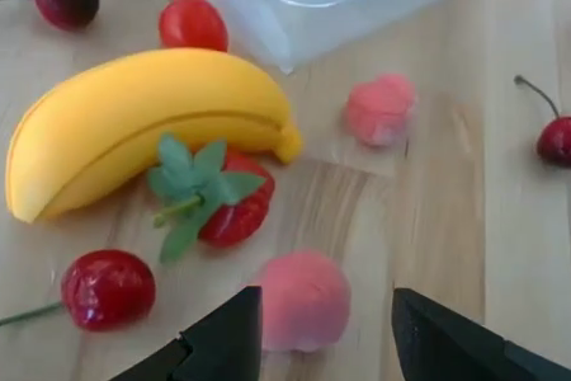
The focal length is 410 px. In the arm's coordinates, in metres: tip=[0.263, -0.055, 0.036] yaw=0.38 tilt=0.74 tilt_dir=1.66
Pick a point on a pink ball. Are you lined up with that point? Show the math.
Pink ball: pixel (303, 299)
Going straight down, the gripper lands at: (303, 317)
Offset right in the picture ~ 0.000 m
Offset up in the picture ~ 0.005 m
Picture right, in the arm's axes = (cos(yaw), sin(yaw)) = (cos(0.38), sin(0.38)) = (0.929, 0.371)
Picture up, in the arm's axes = (-sin(yaw), cos(yaw)) = (-0.371, 0.929)
Move = offset right * picture right + offset up * picture up = 0.000 * (0.929, 0.371) + 0.005 * (-0.371, 0.929) = (-0.002, 0.005) m
New position = tip + move = (0.263, -0.055) + (-0.002, 0.005) = (0.261, -0.050) m
Length of the move = sqrt((-0.002)**2 + 0.005**2) = 0.005 m
Lined up (within 0.02 m)? 0.005 < 0.02, so yes
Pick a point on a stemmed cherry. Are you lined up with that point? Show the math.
Stemmed cherry: pixel (109, 288)
Going straight down, the gripper lands at: (303, 317)
Offset right in the picture ~ -0.058 m
Offset up in the picture ~ 0.004 m
Picture right, in the arm's axes = (cos(yaw), sin(yaw)) = (cos(0.38), sin(0.38)) = (0.929, 0.371)
Picture up, in the arm's axes = (-sin(yaw), cos(yaw)) = (-0.371, 0.929)
Move = offset right * picture right + offset up * picture up = -0.058 * (0.929, 0.371) + 0.004 * (-0.371, 0.929) = (-0.055, -0.018) m
New position = tip + move = (0.263, -0.055) + (-0.055, -0.018) = (0.208, -0.073) m
Length of the move = sqrt((-0.055)**2 + (-0.018)**2) = 0.058 m
Lined up (within 0.02 m)? 0.058 >= 0.02, so no
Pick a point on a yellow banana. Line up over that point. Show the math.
Yellow banana: pixel (136, 108)
Going straight down, the gripper lands at: (303, 317)
Offset right in the picture ~ -0.056 m
Offset up in the picture ~ 0.055 m
Picture right, in the arm's axes = (cos(yaw), sin(yaw)) = (cos(0.38), sin(0.38)) = (0.929, 0.371)
Picture up, in the arm's axes = (-sin(yaw), cos(yaw)) = (-0.371, 0.929)
Move = offset right * picture right + offset up * picture up = -0.056 * (0.929, 0.371) + 0.055 * (-0.371, 0.929) = (-0.072, 0.030) m
New position = tip + move = (0.263, -0.055) + (-0.072, 0.030) = (0.191, -0.025) m
Length of the move = sqrt((-0.072)**2 + 0.030**2) = 0.078 m
Lined up already (within 0.02 m)? 0.078 >= 0.02, so no
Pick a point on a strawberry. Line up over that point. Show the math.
Strawberry: pixel (225, 202)
Going straight down, the gripper lands at: (303, 317)
Offset right in the picture ~ -0.028 m
Offset up in the picture ~ 0.030 m
Picture right, in the arm's axes = (cos(yaw), sin(yaw)) = (cos(0.38), sin(0.38)) = (0.929, 0.371)
Picture up, in the arm's axes = (-sin(yaw), cos(yaw)) = (-0.371, 0.929)
Move = offset right * picture right + offset up * picture up = -0.028 * (0.929, 0.371) + 0.030 * (-0.371, 0.929) = (-0.037, 0.017) m
New position = tip + move = (0.263, -0.055) + (-0.037, 0.017) = (0.226, -0.038) m
Length of the move = sqrt((-0.037)**2 + 0.017**2) = 0.041 m
Lined up already (within 0.02 m)? 0.041 >= 0.02, so no
